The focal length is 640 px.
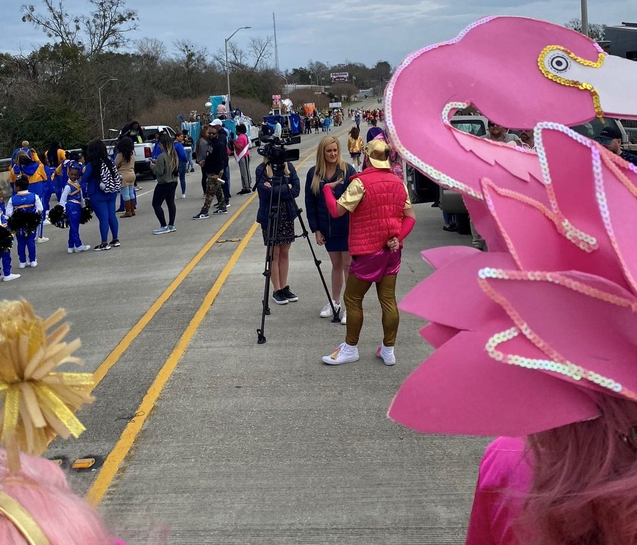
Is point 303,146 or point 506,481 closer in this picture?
point 506,481

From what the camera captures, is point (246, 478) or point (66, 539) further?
point (246, 478)

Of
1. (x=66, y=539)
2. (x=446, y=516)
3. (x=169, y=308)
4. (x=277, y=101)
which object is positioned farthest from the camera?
(x=277, y=101)

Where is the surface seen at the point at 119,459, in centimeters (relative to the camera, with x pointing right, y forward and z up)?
(-128, 410, -120)

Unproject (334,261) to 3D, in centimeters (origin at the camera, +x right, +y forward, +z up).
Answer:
(16, 636, 11)

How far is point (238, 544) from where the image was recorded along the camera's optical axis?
3234 mm

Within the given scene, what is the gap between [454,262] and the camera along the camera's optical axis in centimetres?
102

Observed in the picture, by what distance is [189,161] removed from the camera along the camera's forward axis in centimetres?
2294

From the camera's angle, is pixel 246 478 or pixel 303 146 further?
pixel 303 146

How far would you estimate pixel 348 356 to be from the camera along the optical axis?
550 cm

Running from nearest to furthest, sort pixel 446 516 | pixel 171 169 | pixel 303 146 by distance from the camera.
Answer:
pixel 446 516
pixel 171 169
pixel 303 146

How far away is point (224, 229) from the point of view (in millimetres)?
12281

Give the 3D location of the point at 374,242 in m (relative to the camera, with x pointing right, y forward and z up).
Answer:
(0.44, 5.03, 0.23)

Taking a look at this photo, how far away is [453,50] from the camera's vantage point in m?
1.11

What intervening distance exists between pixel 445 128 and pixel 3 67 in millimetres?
40561

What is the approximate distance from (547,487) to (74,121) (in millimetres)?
35180

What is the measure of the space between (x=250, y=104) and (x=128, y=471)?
7004 cm

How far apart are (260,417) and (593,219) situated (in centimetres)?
395

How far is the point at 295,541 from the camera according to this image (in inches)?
128

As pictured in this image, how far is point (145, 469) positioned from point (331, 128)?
63748 mm

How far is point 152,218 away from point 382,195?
10359 millimetres

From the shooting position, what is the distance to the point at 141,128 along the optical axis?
24.2 metres

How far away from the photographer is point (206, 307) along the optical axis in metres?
7.32
